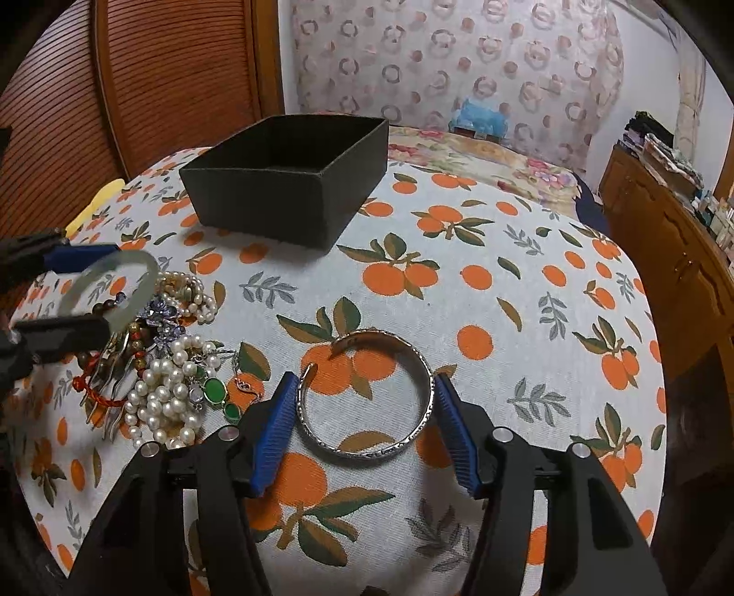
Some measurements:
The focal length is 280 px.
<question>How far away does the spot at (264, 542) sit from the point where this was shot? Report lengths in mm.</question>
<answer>About 82 mm.</answer>
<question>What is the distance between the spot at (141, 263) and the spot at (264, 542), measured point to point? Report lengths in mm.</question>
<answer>About 154 mm.</answer>
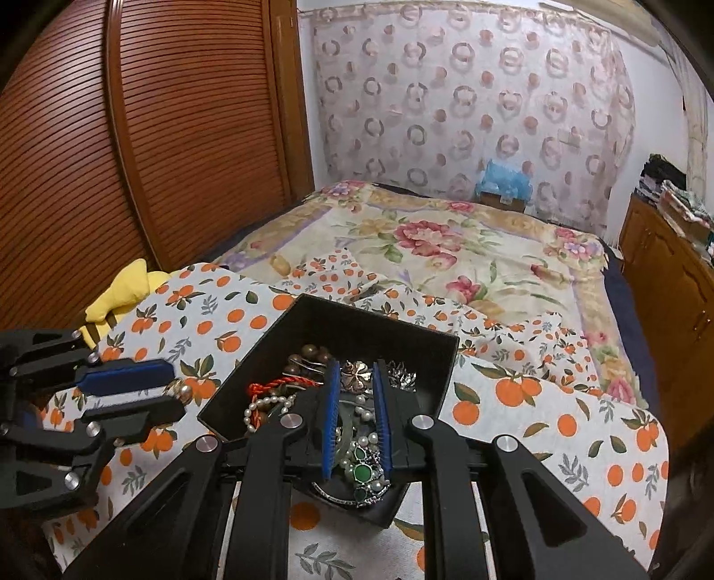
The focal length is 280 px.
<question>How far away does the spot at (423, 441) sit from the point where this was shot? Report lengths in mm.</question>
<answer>About 72 mm.</answer>
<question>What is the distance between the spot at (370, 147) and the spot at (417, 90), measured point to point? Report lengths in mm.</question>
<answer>About 577 mm.</answer>
